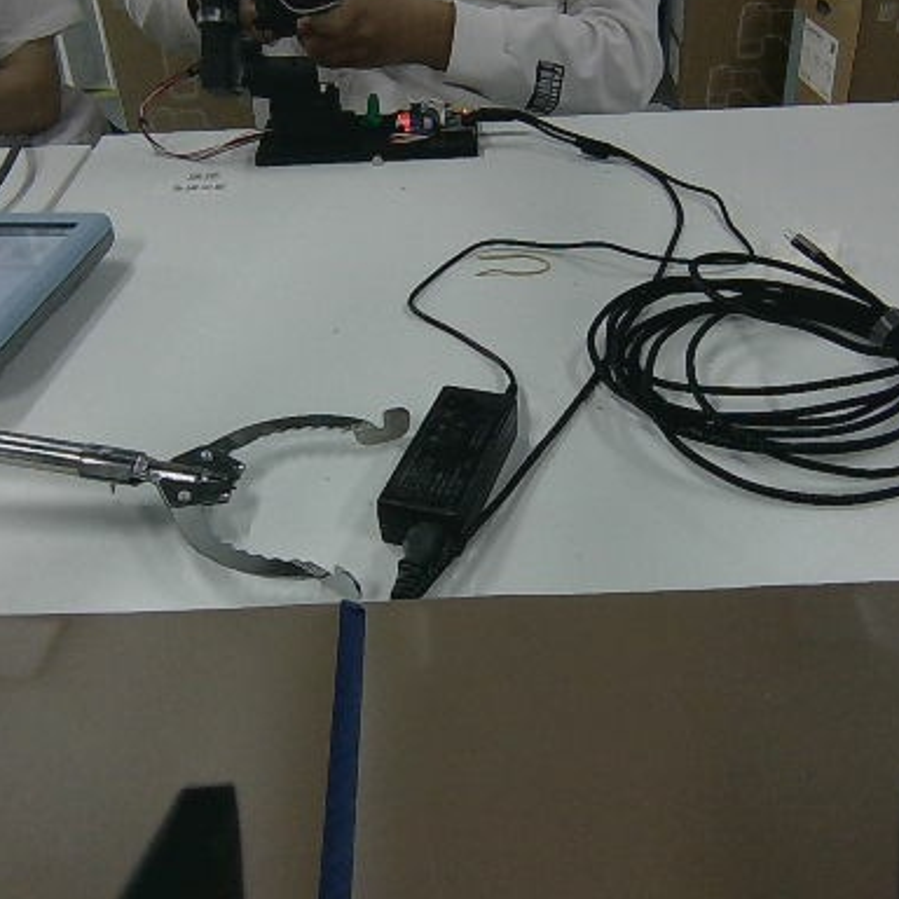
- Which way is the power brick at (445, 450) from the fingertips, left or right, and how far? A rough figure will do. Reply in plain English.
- Roughly 3 cm to the left for the power brick at (445, 450).
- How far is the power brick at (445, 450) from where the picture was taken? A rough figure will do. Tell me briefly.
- Roughly 58 cm.
